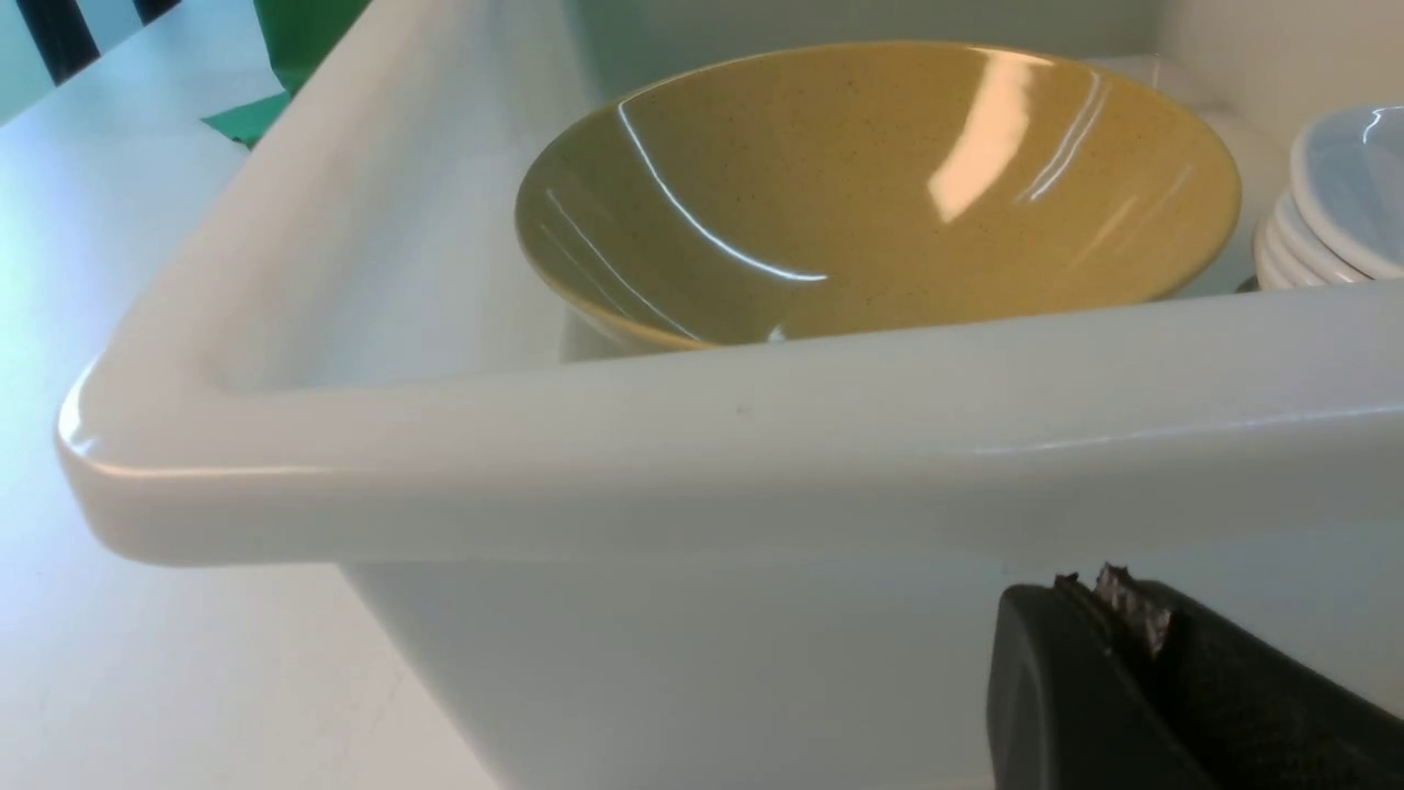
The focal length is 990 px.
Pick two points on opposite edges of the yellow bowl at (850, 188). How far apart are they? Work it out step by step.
Actual span ~ 21.6 cm
Opposite edges: (517, 220), (1227, 153)
Apparent span = sqrt((1227 - 517)**2 + (220 - 153)**2) = 713 px
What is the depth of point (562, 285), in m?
0.28
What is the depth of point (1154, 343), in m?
0.13
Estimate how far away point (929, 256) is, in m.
0.39
